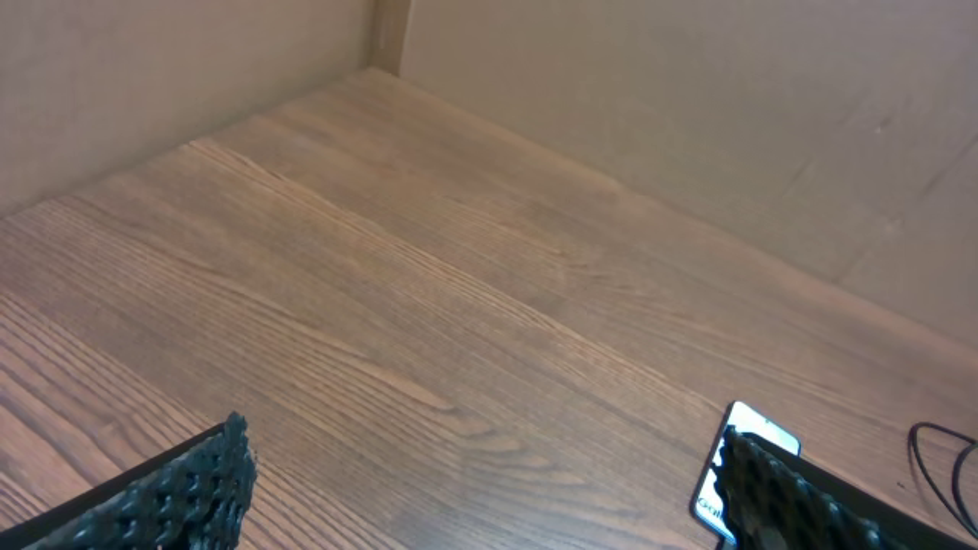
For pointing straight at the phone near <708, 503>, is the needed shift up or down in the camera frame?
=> Down.
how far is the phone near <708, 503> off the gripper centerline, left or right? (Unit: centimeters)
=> Right by 19.2 cm.
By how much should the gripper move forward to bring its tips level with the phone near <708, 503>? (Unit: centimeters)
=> 23.2 cm.
